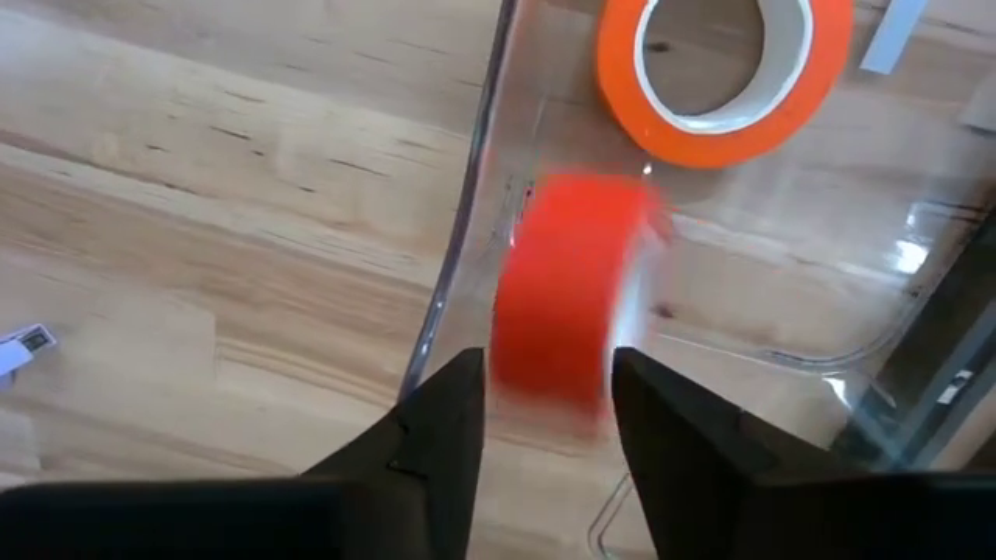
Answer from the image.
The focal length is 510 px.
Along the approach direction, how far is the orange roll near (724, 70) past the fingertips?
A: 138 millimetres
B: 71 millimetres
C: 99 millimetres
B
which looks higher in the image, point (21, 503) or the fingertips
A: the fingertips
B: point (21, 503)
A
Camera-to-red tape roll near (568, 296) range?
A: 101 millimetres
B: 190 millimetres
A
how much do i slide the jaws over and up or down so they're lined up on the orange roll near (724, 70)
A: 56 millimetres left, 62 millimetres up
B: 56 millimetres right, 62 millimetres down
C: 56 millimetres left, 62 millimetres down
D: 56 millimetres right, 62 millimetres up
D
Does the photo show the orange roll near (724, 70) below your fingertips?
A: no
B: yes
A
